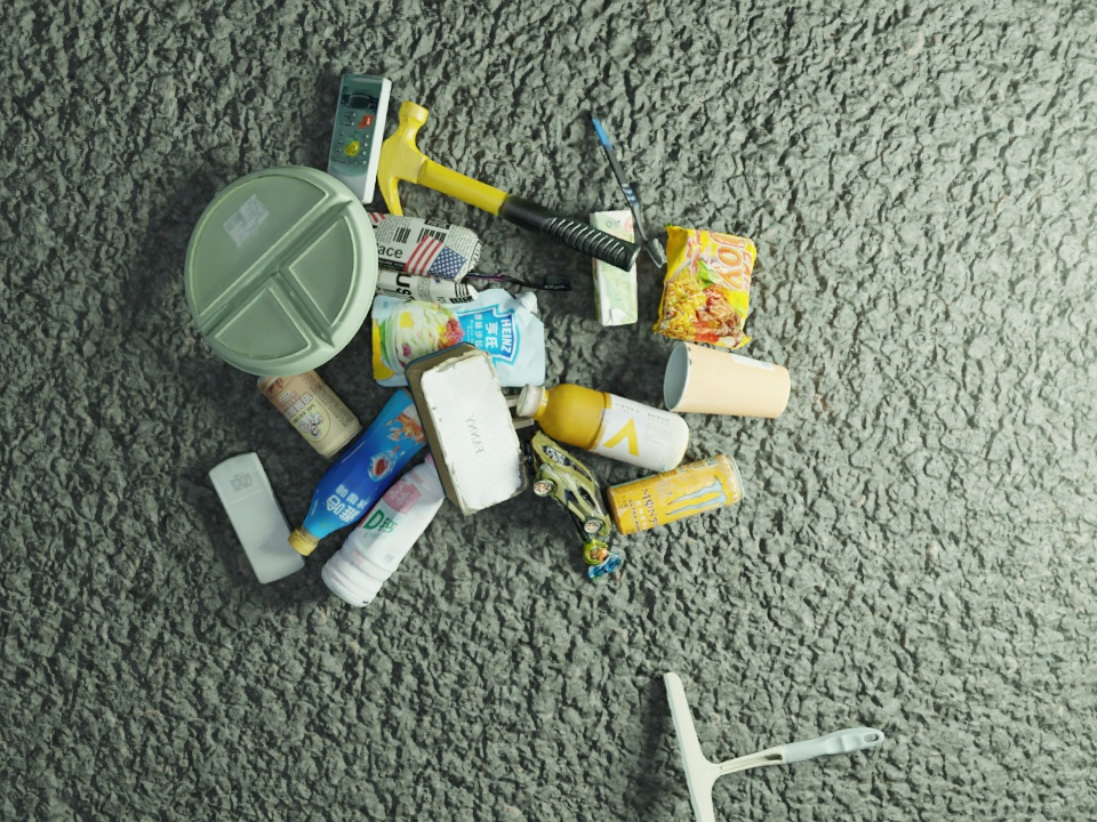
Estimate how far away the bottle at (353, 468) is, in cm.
116.9
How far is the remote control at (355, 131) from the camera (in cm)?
112.7
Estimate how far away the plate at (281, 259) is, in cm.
111.1
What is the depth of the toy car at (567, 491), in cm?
115.3
